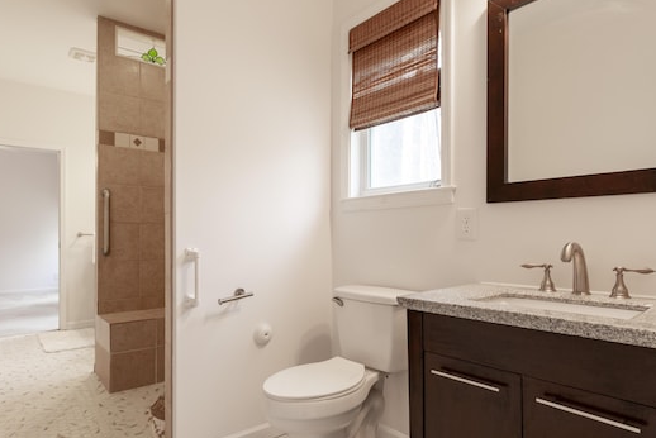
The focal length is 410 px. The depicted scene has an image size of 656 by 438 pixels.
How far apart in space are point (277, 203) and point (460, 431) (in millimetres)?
1364

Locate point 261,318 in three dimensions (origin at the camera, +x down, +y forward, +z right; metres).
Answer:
(0.52, 2.10, -0.35)

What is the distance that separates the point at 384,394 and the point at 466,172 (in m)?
1.18

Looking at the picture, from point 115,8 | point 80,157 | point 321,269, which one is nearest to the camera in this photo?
point 321,269

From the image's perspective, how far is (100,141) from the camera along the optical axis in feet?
10.1

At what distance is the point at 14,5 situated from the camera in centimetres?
294

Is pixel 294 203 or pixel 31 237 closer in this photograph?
pixel 294 203

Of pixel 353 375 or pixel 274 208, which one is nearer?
pixel 353 375

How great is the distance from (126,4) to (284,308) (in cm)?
261

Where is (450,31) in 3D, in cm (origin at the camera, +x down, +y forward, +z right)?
(-82, 182, 53)

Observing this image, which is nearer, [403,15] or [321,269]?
[403,15]

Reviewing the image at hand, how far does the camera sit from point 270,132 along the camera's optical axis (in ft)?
7.09

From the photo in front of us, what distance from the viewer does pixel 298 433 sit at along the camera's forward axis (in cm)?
152

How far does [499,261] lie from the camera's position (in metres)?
1.66

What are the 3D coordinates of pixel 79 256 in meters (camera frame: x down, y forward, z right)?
(0.43, 4.47, -2.83)

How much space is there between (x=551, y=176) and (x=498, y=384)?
79cm

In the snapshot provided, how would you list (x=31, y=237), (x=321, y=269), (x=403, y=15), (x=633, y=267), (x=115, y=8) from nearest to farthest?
(x=633, y=267), (x=403, y=15), (x=321, y=269), (x=115, y=8), (x=31, y=237)

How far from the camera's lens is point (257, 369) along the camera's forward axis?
81.5 inches

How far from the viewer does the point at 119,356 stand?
2.66 metres

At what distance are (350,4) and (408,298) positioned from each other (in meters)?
1.78

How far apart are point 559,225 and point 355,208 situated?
104cm

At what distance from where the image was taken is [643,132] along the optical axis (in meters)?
1.33

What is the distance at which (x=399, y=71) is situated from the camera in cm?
206
